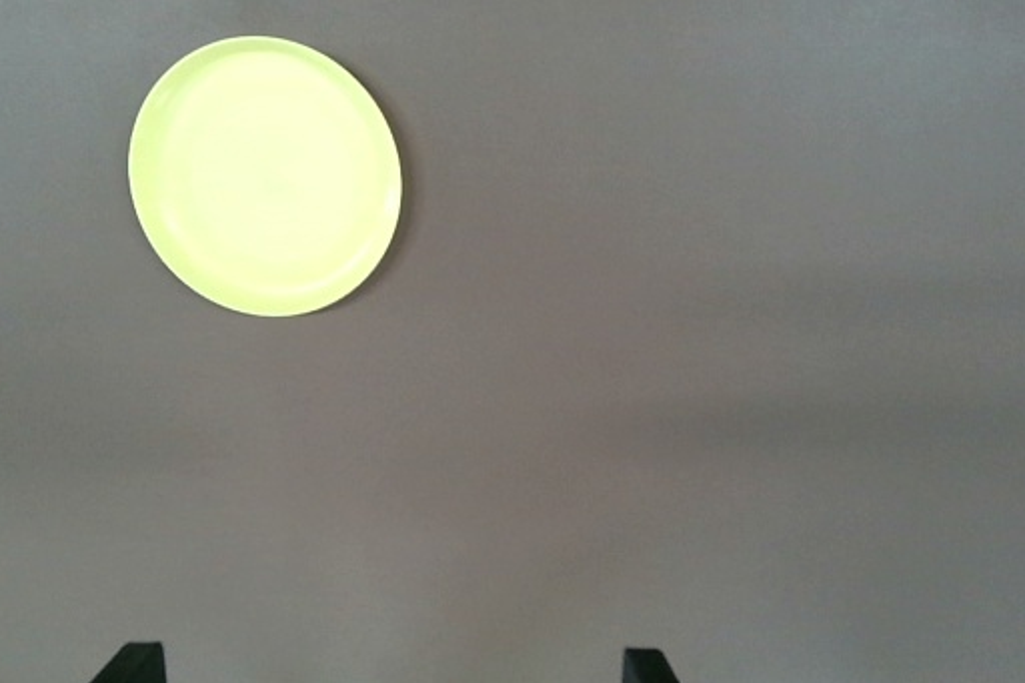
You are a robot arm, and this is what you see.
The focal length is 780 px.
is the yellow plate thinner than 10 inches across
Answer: yes
